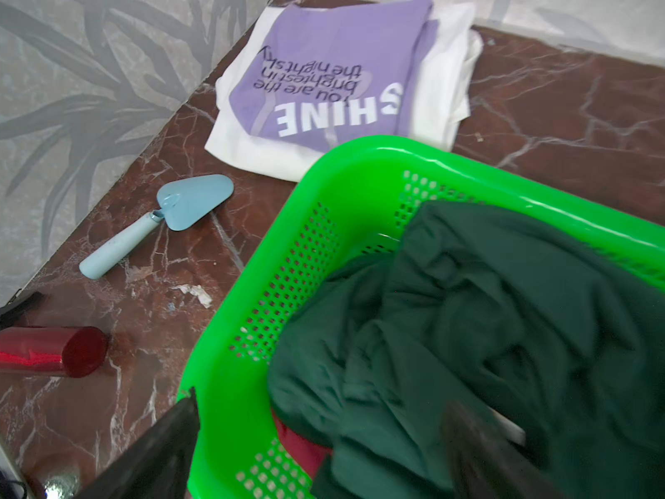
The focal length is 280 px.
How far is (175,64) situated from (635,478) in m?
0.662

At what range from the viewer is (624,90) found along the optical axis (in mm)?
323

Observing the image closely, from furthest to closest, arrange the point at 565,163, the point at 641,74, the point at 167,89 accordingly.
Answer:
the point at 167,89 → the point at 641,74 → the point at 565,163

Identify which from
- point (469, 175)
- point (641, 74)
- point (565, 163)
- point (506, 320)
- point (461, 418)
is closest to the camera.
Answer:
point (461, 418)

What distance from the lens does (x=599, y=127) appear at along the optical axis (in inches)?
12.33

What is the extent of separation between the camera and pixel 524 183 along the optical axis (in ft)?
0.657

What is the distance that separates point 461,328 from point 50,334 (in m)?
0.379

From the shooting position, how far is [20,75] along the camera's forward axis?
312mm

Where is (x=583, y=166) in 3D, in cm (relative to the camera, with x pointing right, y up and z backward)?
(25.3, 7.9, -30.1)

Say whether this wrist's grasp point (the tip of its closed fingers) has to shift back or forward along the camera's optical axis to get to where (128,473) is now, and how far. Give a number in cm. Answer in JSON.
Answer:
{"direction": "back", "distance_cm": 3.3}

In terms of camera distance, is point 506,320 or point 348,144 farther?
point 348,144

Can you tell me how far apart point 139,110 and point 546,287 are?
0.564 meters

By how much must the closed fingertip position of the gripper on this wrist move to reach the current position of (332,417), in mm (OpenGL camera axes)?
(6, -69, -120)

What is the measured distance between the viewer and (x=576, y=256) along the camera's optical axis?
189 millimetres

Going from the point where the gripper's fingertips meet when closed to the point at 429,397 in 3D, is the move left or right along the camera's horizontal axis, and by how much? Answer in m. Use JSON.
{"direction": "right", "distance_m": 0.065}

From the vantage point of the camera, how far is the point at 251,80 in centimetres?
32.9

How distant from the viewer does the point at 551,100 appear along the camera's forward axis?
33.2 cm

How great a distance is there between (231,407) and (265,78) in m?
0.330

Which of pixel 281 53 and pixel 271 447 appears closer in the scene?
pixel 271 447

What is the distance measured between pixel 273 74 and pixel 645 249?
364 mm

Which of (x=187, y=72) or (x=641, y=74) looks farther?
(x=187, y=72)

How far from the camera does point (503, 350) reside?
0.608 feet

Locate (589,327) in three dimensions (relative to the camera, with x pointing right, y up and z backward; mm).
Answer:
(159, -46, -183)

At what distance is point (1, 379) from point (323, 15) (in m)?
0.573

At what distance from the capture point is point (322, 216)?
0.238 m

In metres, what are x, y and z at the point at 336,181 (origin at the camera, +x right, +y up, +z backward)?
(0.002, 0.053, -0.233)

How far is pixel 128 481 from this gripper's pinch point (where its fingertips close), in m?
0.052
